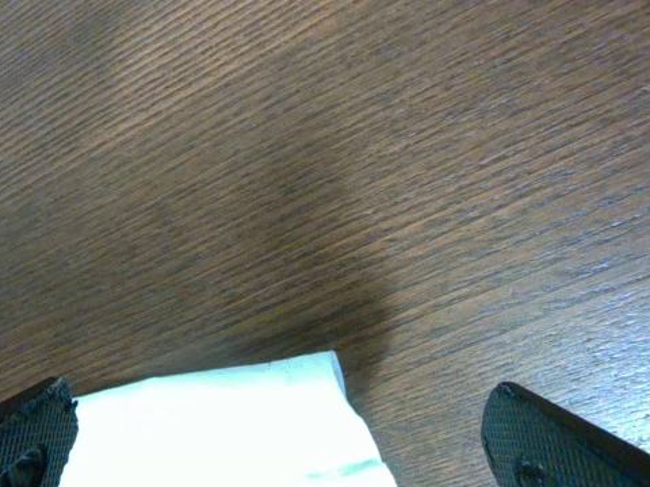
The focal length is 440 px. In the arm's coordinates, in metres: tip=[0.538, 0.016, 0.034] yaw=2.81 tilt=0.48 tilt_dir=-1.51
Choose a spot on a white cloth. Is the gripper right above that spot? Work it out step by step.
White cloth: at (253, 425)
Where the gripper would land: (305, 357)
Error right in the image ≈ -0.016 m
Error up in the image ≈ -0.024 m
Image right, in the arm's axes = (cos(yaw), sin(yaw)) = (cos(2.81), sin(2.81)) = (-0.946, 0.326)
Image up, in the arm's axes = (-sin(yaw), cos(yaw)) = (-0.326, -0.946)
Move = error right × image right + error up × image up = -0.016 × (-0.946, 0.326) + (-0.024) × (-0.326, -0.946) = (0.023, 0.017) m
Target = tip + move = (0.538, 0.016) + (0.023, 0.017) = (0.561, 0.033) m
Length of the move = √(0.023² + 0.017²) = 0.029 m
Lined up (within 0.02 m)? 0.029 ≥ 0.02, so no
